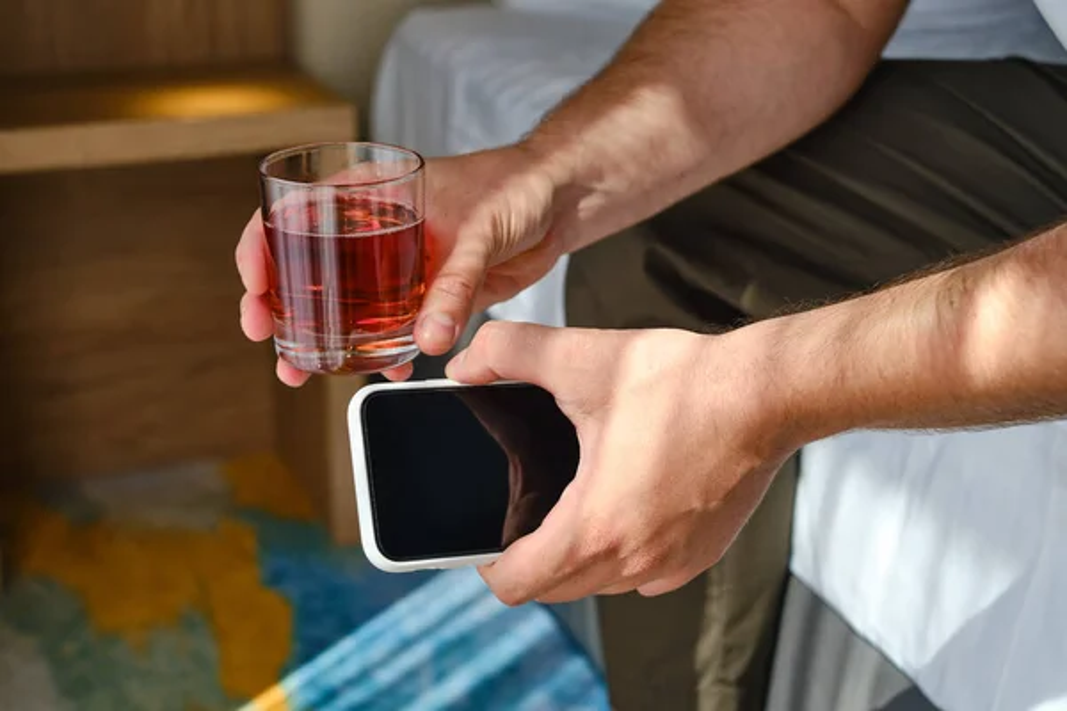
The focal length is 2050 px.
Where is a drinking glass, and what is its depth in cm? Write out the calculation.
Pixel: (344, 255)
Opposite edges: (342, 144), (347, 374)
Span in the image = sqrt((347 - 342)**2 + (374 - 144)**2) = 230 px
True span ~ 9.1 cm
Distance from the camera = focal length * true span / span in the image = 2050 * 9.1 / 230 = 81.1 cm
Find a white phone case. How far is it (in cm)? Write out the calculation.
Pixel: (365, 487)
Opposite edges: (367, 386), (409, 571)
Span in the image = sqrt((409 - 367)**2 + (571 - 386)**2) = 190 px
True span ~ 7.5 cm
Distance from the camera = focal length * true span / span in the image = 2050 * 7.5 / 190 = 80.9 cm
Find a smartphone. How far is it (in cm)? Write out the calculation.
Pixel: (456, 470)
Opposite edges: (356, 496), (577, 436)
Span in the image = sqrt((577 - 356)**2 + (496 - 436)**2) = 229 px
True span ~ 9.4 cm
Distance from the camera = focal length * true span / span in the image = 2050 * 9.4 / 229 = 84.1 cm
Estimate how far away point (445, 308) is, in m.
0.820
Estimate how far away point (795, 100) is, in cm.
106.3
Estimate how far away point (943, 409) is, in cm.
75.8
